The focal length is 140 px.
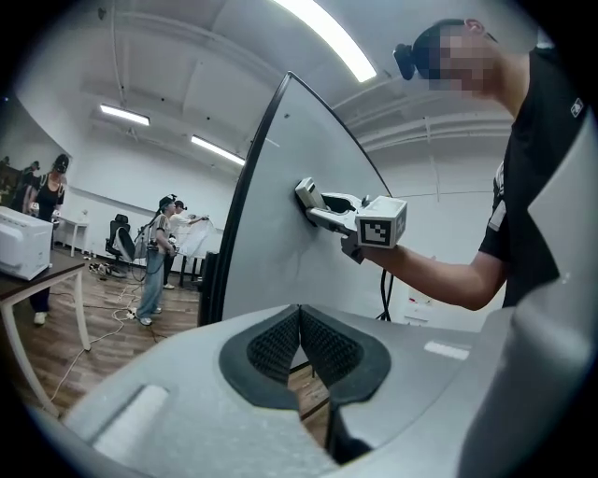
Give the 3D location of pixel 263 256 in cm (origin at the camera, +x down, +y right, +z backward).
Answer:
(3.8, -6.9, -27.2)

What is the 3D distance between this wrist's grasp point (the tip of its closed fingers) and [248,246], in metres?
0.177

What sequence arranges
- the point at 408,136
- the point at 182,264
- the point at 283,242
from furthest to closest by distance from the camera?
the point at 182,264, the point at 408,136, the point at 283,242

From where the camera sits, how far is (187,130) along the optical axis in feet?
7.350

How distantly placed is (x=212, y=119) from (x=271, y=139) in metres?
3.391

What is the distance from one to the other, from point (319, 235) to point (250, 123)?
3.185m

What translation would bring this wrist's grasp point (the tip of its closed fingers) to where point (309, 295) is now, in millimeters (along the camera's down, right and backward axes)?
(103, 21, -251)

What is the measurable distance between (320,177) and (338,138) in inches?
9.23

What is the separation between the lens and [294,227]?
0.324m

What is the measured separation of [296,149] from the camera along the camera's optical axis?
0.324m

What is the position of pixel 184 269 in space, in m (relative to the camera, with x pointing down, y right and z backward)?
(0.736, -2.598, -2.651)

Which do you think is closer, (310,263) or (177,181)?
(310,263)

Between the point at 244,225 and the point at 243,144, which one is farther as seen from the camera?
the point at 243,144

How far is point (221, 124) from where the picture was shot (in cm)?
229.9

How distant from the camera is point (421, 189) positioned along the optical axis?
1.447m

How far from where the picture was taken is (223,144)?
285.4cm

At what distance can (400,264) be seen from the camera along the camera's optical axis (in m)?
0.249

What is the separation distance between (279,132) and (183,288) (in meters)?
3.481

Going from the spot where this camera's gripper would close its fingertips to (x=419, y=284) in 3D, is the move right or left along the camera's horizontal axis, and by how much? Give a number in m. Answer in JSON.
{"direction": "right", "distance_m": 0.235}

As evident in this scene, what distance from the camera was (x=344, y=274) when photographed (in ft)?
1.571

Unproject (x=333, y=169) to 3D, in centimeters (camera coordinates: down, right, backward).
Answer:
(-22.1, 11.1, -42.8)

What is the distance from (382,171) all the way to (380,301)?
1.938 meters

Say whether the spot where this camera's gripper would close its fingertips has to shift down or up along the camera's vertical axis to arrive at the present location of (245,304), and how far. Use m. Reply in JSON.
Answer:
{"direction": "down", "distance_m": 0.076}

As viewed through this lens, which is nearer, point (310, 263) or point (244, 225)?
point (244, 225)

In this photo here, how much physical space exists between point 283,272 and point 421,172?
7.515 ft

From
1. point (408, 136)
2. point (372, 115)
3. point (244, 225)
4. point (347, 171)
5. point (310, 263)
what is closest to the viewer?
point (244, 225)

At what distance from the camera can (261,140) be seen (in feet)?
0.846
